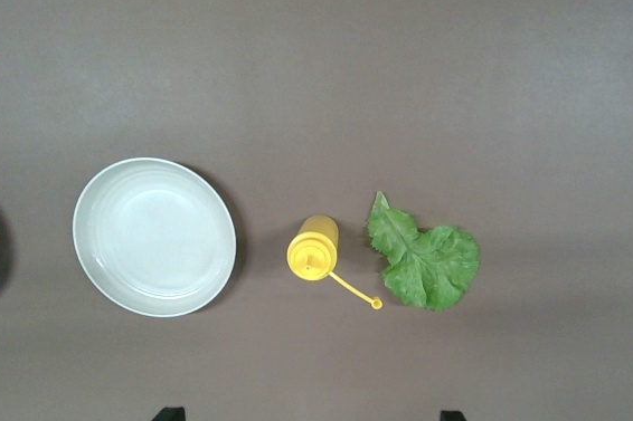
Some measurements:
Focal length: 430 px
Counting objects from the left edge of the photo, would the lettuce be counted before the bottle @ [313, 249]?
no
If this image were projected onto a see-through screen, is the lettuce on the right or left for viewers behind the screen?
left
